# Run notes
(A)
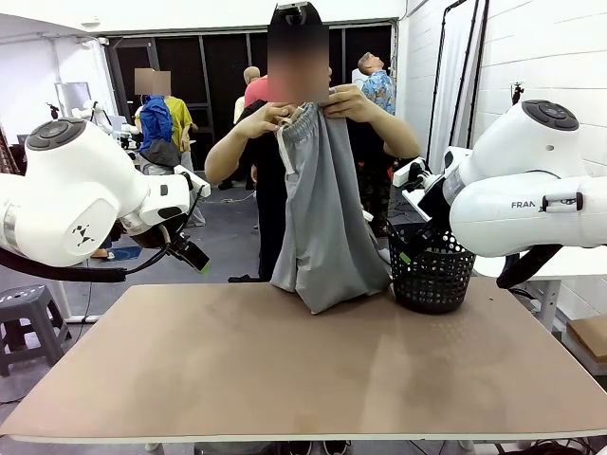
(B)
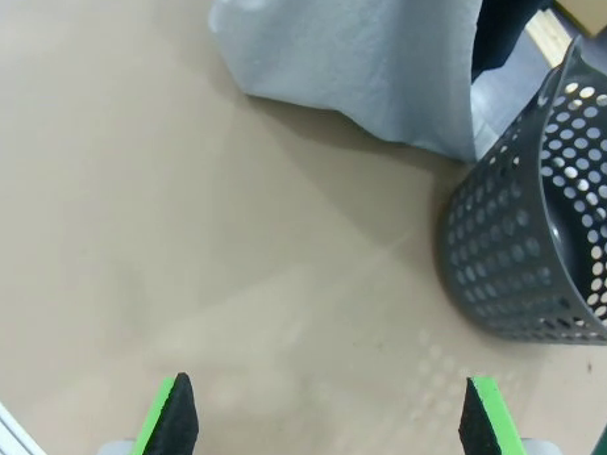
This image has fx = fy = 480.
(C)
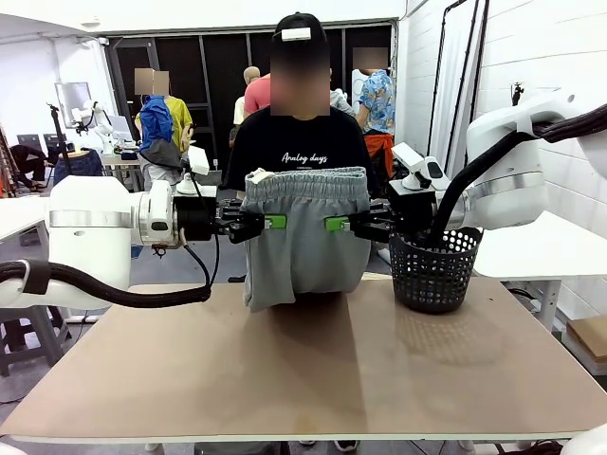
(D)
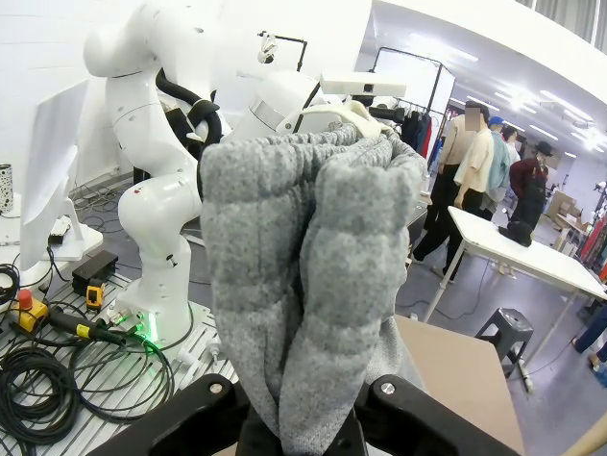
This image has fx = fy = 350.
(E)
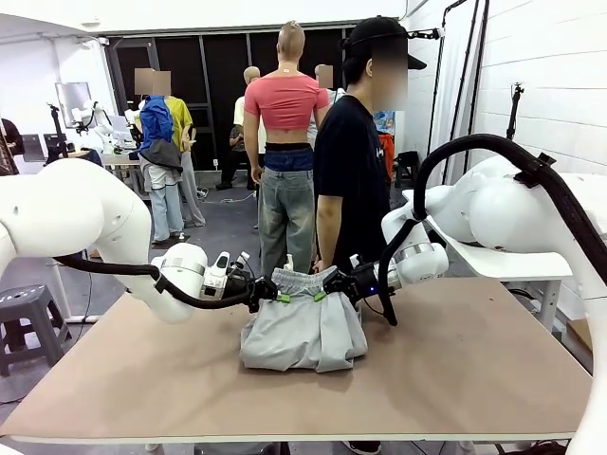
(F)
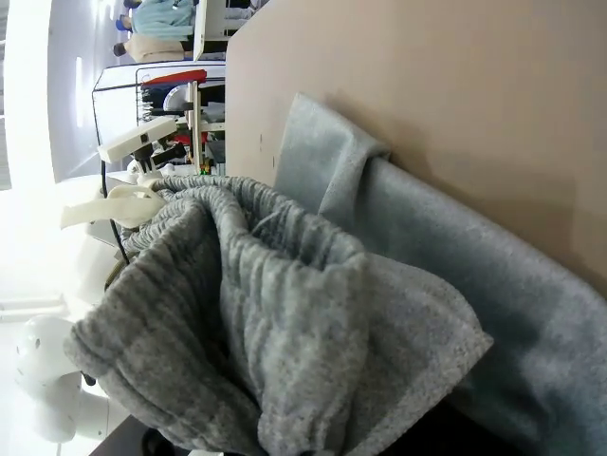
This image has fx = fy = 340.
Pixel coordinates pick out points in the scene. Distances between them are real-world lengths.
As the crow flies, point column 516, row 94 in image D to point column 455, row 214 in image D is 446.2 cm.
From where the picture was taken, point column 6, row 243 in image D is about 73.1 cm away.
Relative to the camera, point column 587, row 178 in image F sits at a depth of 6.8 cm.
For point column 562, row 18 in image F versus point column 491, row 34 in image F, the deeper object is point column 491, row 34 in image F.
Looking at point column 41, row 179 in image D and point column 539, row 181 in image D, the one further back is point column 539, row 181 in image D.
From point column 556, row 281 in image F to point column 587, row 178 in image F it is 3.1 cm.
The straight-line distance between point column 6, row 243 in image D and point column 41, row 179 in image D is 34.1 cm.
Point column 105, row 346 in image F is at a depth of 7.3 cm.
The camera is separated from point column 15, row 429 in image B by 34.7 cm.
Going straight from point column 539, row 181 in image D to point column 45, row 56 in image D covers 457.2 cm.
